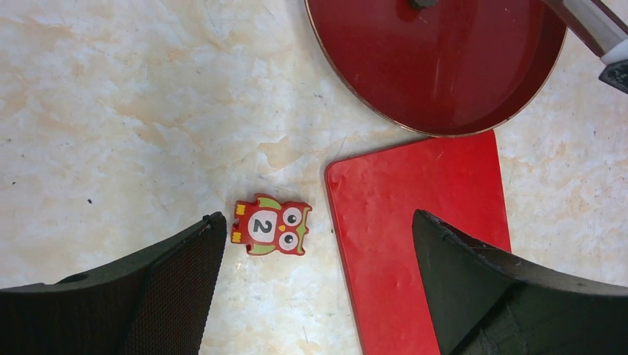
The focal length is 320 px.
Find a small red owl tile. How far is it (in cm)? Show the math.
Position in the image: (271, 229)
Edge pixels: (238, 221), (307, 231)
Span in the image = sqrt((307 - 238)^2 + (231 - 221)^2) = 70 px
Actual span: about 6.4 cm
Distance from the camera = focal length * actual span / span in the image = 320 * 6.4 / 70 = 29.3 cm
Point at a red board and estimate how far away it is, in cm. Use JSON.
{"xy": [437, 175], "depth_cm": 34.4}
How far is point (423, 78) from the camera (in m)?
0.334
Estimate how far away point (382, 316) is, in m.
0.343
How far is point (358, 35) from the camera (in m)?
0.313
